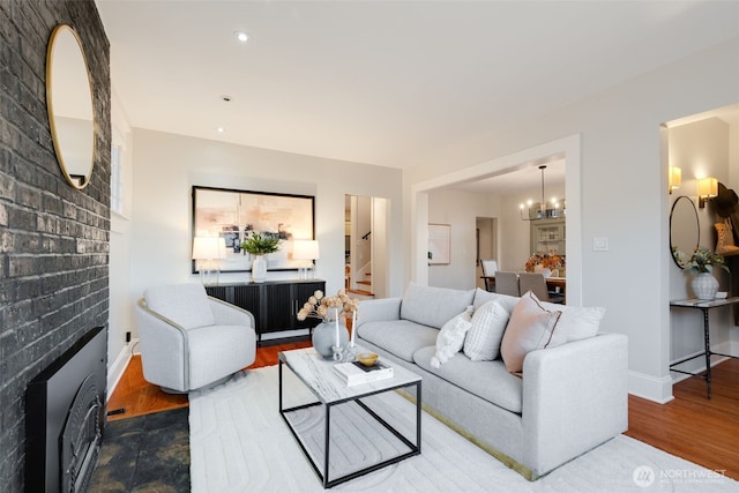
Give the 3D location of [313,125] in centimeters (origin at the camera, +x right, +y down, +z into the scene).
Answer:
(-60, -130, 380)

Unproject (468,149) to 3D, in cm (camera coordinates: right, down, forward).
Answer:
(122, -120, 438)

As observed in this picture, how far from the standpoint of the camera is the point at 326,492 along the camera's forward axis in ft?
5.36

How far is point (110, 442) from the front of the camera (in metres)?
2.08

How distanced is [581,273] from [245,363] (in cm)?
304

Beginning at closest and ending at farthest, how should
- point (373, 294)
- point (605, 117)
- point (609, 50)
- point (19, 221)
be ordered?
point (19, 221), point (609, 50), point (605, 117), point (373, 294)

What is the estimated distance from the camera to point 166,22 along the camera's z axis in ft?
7.05

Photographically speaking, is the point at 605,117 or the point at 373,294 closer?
the point at 605,117

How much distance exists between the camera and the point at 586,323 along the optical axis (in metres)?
2.00

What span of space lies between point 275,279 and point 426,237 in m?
2.33

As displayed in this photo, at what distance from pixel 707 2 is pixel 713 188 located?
2091 millimetres

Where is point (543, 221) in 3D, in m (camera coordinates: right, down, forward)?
(3.72, -0.54, 7.55)

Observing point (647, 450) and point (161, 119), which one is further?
point (161, 119)

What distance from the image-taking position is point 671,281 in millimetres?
3053

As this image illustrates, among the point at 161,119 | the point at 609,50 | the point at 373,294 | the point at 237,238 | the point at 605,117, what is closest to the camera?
the point at 609,50

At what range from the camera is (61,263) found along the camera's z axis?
4.97ft

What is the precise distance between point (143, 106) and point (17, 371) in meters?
3.00

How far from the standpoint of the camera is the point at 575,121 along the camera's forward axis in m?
3.21

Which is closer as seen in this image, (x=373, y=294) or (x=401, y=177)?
(x=401, y=177)

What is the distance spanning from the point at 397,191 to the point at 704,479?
4.63 meters

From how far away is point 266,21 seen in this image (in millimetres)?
2143

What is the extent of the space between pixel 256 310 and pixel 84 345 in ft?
8.37

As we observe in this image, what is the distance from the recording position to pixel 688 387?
9.56ft
